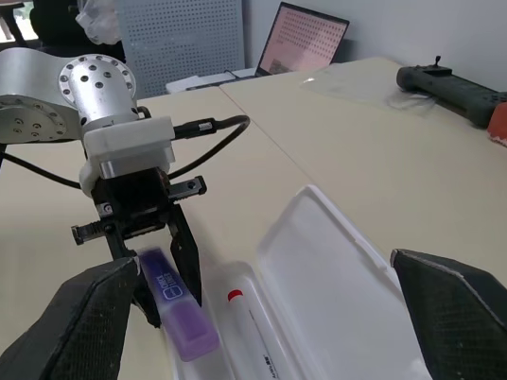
**Exceeds 0.01 metres in width: the purple highlighter? Return a boolean.**
true

